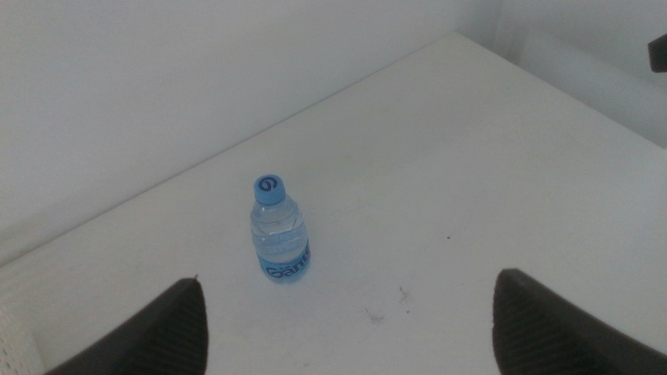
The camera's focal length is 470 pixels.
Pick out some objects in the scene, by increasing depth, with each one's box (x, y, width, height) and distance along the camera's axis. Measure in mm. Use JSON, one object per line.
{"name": "black object", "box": [648, 34, 19, 38], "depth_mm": 301}
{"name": "white mesh basket", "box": [0, 308, 44, 67], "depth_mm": 457}
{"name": "blue plastic water bottle", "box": [251, 175, 60, 108], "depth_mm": 520}

